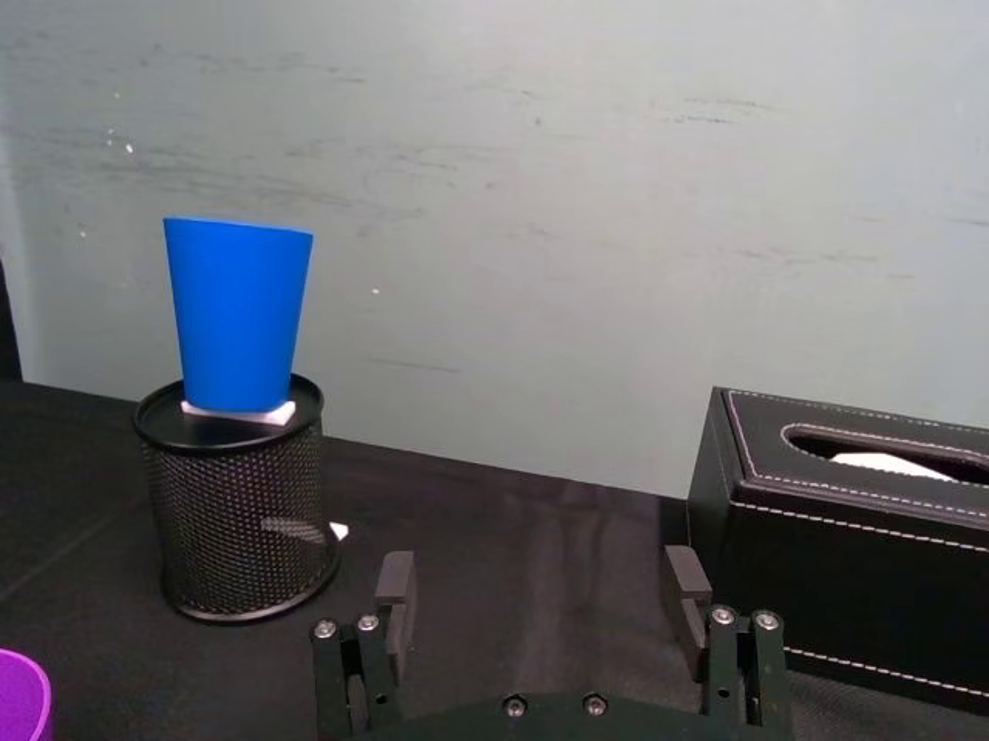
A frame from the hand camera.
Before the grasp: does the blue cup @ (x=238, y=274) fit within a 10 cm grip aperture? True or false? true
